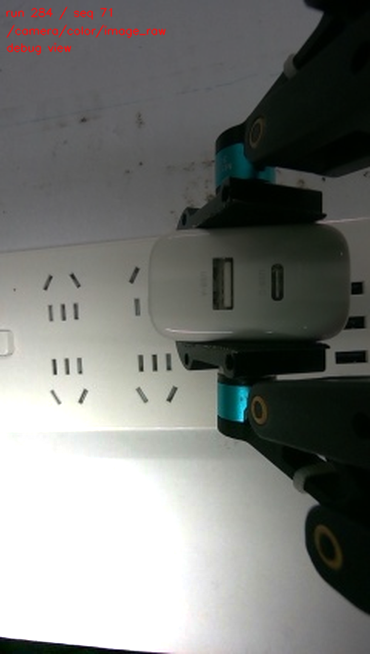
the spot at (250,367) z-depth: 7.6 centimetres
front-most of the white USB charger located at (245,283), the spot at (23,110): the white USB charger located at (245,283)
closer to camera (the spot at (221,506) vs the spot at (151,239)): the spot at (151,239)
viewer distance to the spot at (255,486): 17.2 centimetres
